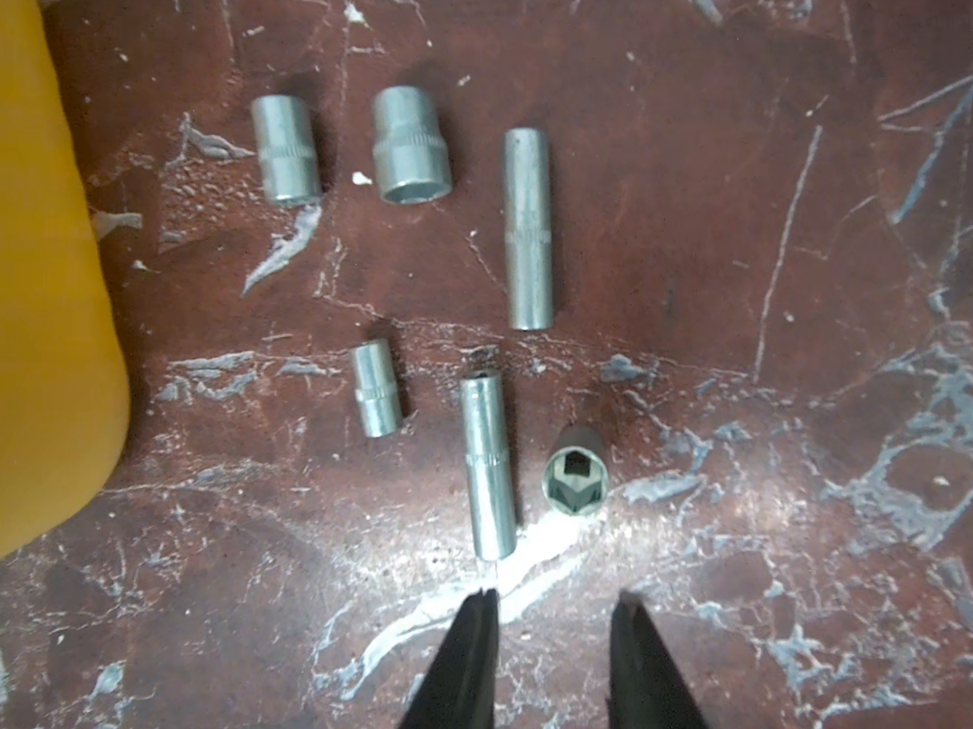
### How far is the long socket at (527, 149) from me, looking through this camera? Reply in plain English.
About 127 mm.

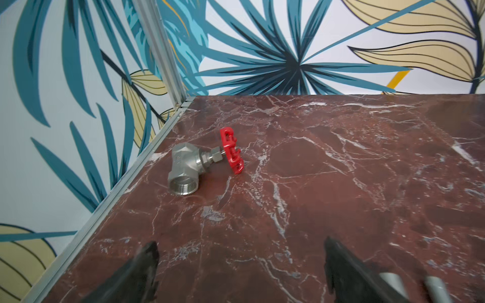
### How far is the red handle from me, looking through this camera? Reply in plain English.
About 218 mm.

